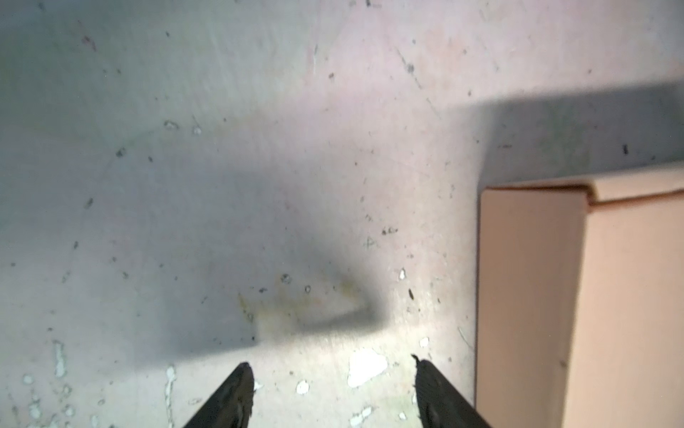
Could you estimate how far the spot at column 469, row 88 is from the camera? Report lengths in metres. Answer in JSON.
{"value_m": 0.096}
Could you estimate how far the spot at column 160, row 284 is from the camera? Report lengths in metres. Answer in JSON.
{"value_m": 0.100}
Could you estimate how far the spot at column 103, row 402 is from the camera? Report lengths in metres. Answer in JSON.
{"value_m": 0.107}
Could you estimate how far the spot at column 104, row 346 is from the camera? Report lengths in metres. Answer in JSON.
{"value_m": 0.103}
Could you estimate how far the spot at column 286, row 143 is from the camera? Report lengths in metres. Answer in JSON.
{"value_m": 0.094}
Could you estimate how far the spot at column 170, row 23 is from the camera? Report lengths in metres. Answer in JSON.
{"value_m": 0.083}
